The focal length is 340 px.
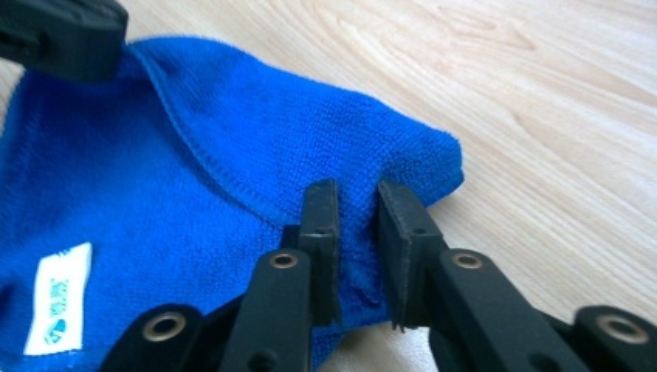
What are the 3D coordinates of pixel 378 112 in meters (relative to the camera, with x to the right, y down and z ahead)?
(0.016, -0.023, 0.108)

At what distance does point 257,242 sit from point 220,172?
0.116ft

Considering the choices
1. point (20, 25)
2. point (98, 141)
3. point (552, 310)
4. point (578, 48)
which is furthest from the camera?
point (578, 48)

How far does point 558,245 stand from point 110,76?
176mm

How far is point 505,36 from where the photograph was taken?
190mm

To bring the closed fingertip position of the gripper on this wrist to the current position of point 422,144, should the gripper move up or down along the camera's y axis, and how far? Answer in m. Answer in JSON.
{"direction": "up", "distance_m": 0.019}

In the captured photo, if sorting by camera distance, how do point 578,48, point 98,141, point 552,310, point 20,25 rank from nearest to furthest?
point 20,25, point 552,310, point 98,141, point 578,48

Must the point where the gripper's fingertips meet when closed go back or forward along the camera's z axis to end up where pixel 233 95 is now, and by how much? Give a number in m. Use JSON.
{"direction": "forward", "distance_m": 0.039}

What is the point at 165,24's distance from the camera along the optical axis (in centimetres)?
21.5

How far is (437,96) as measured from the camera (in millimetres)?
171

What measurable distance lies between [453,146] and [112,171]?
0.140 m

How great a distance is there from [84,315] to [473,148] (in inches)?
6.42

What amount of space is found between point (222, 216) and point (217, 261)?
0.064 ft

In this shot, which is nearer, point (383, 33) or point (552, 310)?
point (552, 310)

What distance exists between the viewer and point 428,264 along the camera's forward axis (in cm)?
7.4

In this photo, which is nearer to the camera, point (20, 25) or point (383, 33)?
point (20, 25)

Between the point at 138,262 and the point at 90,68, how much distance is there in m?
0.066

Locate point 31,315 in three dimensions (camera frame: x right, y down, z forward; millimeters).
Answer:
(-112, 49, 127)

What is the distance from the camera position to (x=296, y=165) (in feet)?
0.394

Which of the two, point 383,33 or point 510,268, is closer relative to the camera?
point 510,268

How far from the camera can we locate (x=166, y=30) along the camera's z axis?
211mm

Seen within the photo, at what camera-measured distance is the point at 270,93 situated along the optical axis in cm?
14.2

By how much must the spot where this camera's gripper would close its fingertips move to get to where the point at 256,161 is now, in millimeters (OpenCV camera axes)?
(-37, -16, 19)

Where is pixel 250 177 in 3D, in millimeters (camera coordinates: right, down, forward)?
(-30, -3, 129)

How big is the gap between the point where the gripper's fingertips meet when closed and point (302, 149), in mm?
28

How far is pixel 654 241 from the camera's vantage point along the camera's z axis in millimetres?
129

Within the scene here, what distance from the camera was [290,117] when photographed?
0.424 ft
